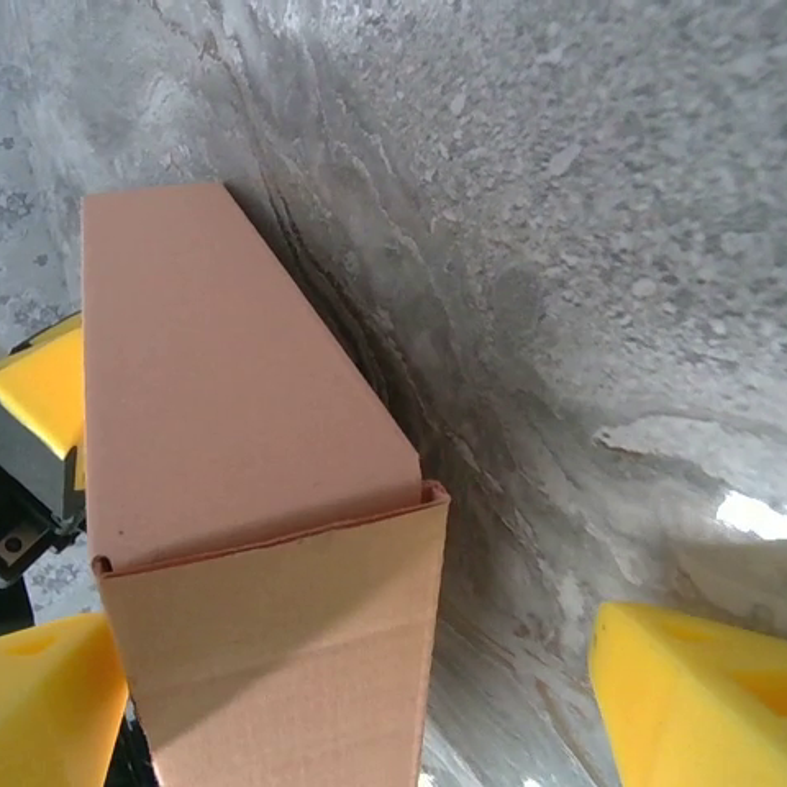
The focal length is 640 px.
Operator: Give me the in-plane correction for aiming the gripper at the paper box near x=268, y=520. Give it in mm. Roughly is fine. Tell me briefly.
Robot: Approximately 11 millimeters left and 24 millimeters up.
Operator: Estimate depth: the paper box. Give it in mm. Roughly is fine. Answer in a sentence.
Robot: The camera is 80 millimeters from the paper box.
